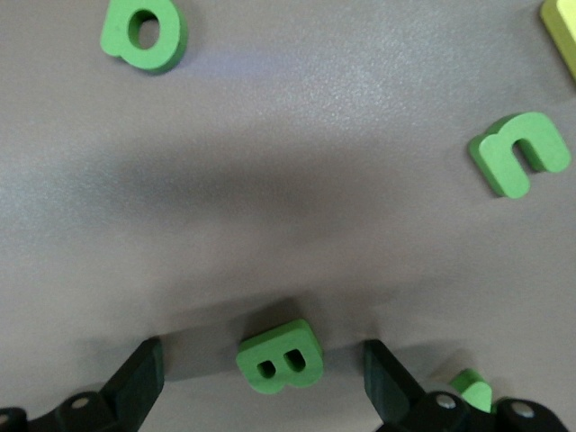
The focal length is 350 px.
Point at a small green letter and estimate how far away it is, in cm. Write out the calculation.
Position in the image: (127, 15)
Opposite edges: (101, 36), (187, 36)
Size in the image = 187 - 101 = 86 px
Physical size ≈ 2.7 cm
Distance from the camera = focal length × physical size / size in the image = 350 × 2.7 / 86 = 11.0 cm
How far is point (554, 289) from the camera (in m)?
0.128
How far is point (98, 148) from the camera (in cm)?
12.3
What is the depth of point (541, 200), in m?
0.121
